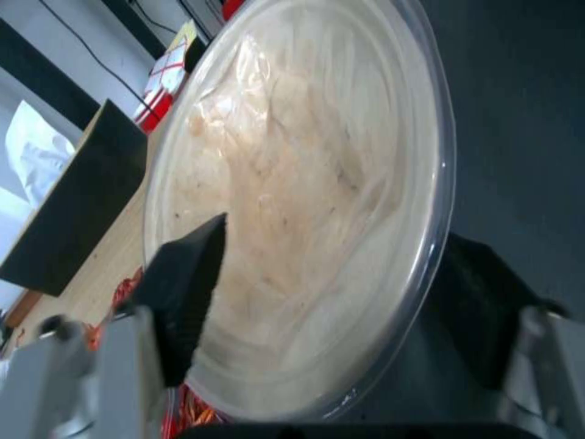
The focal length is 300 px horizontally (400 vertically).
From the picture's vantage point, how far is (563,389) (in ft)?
0.214

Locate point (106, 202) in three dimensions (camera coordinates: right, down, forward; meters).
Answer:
(-0.269, -0.019, 0.424)

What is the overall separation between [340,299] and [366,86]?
0.078m

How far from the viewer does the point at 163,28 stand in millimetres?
1182

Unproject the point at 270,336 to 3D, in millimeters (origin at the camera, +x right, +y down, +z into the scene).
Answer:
(-8, 30, 101)

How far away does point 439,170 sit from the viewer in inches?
3.01

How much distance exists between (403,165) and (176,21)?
1.497 meters

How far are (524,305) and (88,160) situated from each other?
46.0 centimetres

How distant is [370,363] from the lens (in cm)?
7.5

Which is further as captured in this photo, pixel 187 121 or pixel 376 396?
pixel 187 121

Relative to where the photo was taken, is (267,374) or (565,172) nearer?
(267,374)

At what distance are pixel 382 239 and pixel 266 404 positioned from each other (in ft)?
0.158

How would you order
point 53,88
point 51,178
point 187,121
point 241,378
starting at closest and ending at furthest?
point 241,378, point 187,121, point 51,178, point 53,88

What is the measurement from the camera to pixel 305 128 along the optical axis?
0.191m

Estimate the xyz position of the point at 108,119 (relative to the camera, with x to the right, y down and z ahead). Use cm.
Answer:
(-26.2, -10.7, 41.7)

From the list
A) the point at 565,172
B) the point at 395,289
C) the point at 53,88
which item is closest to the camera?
the point at 395,289

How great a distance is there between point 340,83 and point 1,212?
1.919 feet

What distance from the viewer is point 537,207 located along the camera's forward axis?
0.117m

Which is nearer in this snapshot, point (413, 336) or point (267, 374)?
point (267, 374)

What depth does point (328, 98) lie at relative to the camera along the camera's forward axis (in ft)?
0.558

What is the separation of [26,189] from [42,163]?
0.051 metres

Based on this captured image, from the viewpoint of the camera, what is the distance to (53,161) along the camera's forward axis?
41.3 centimetres

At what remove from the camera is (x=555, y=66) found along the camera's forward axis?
5.27 inches
